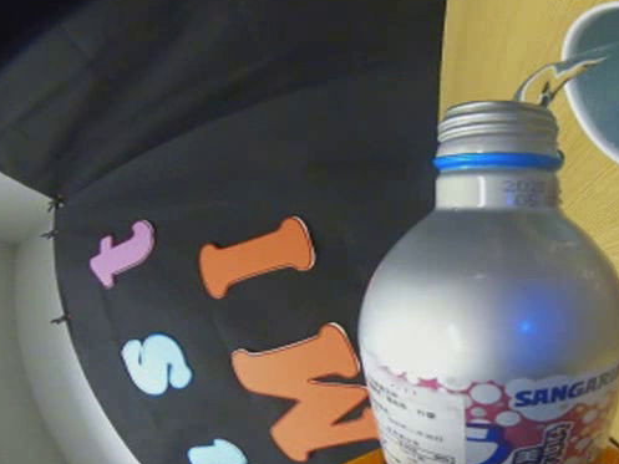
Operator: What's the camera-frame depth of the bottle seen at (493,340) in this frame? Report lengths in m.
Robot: 0.06 m.
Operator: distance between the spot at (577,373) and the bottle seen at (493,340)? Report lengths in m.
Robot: 0.02 m.
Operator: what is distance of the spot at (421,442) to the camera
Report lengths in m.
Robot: 0.08 m.
